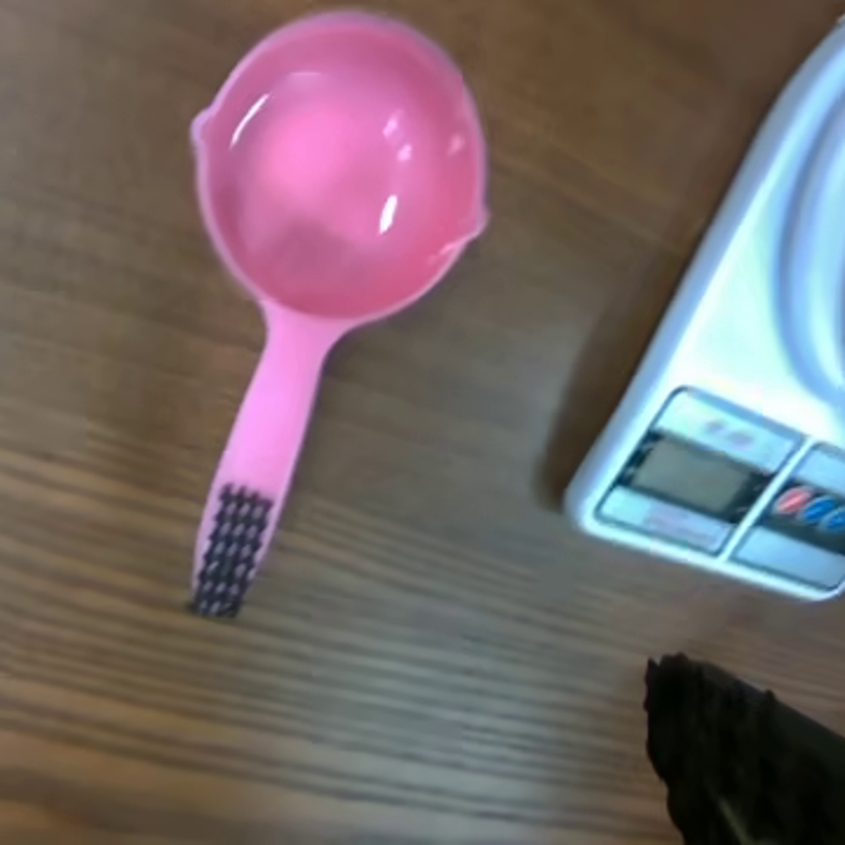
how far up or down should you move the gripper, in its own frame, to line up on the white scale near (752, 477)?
down 6.7 cm

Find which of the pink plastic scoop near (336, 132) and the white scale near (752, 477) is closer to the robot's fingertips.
pink plastic scoop

